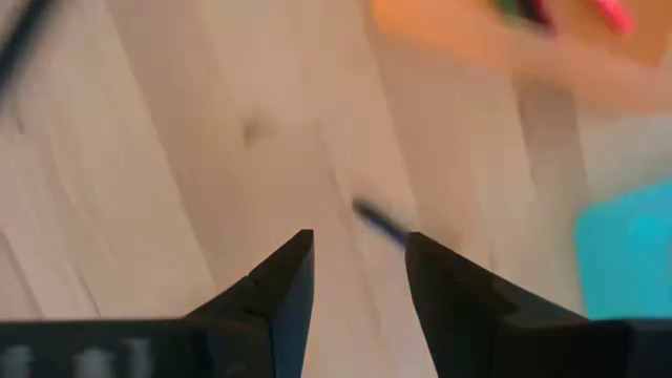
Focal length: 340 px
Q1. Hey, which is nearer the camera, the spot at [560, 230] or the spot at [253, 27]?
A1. Measured from the camera, the closer of the spot at [560, 230] and the spot at [253, 27] is the spot at [253, 27].

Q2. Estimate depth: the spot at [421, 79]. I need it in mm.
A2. The distance from the camera to the spot at [421, 79] comes out to 222 mm.

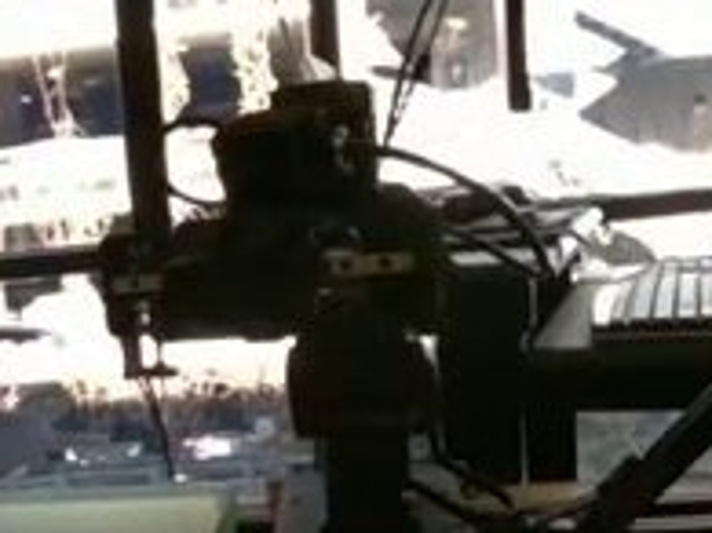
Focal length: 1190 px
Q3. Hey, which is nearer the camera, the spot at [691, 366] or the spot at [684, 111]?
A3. Measured from the camera, the closer of the spot at [691, 366] and the spot at [684, 111] is the spot at [691, 366].

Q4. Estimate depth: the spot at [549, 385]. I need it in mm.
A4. The distance from the camera to the spot at [549, 385] comes out to 1119 mm.

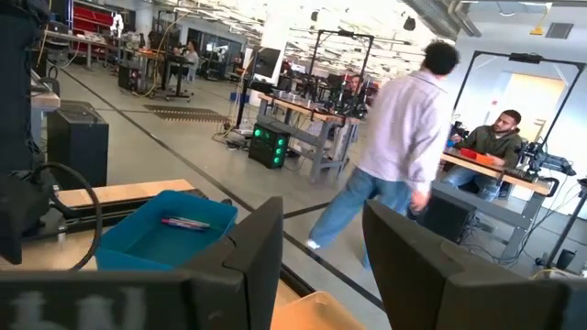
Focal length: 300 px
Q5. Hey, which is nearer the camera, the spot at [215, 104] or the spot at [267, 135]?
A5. Measured from the camera, the closer of the spot at [215, 104] and the spot at [267, 135] is the spot at [267, 135].

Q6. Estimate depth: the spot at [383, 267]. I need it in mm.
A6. The distance from the camera to the spot at [383, 267] comes out to 85 mm.

